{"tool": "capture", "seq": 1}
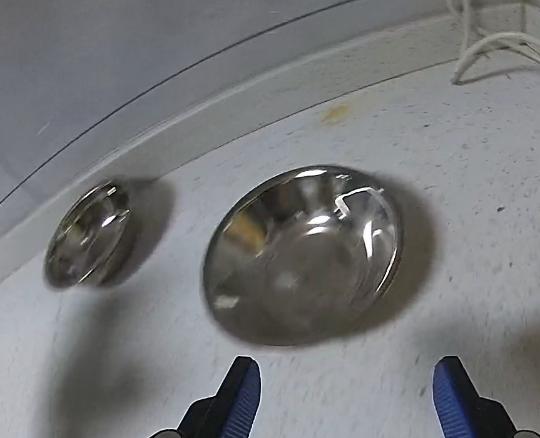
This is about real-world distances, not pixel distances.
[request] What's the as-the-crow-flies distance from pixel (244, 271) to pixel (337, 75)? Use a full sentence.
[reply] Measured point to point, pixel (244, 271) and pixel (337, 75) are 233 millimetres apart.
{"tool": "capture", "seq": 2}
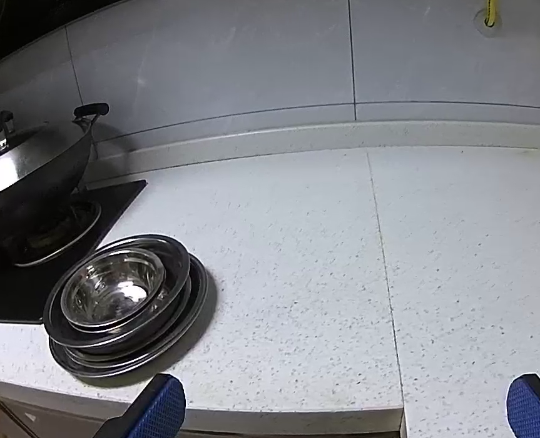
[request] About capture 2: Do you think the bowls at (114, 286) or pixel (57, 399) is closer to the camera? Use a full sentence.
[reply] Of the bowls at (114, 286) and pixel (57, 399), the shallower in depth is pixel (57, 399).
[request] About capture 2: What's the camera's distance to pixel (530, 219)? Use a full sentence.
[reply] The scene depth at pixel (530, 219) is 475 millimetres.
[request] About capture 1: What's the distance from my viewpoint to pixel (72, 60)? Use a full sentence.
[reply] The camera sees pixel (72, 60) at a depth of 344 millimetres.
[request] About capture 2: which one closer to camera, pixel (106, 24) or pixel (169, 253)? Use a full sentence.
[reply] Depth-wise, of pixel (106, 24) and pixel (169, 253), the nearer is pixel (169, 253).
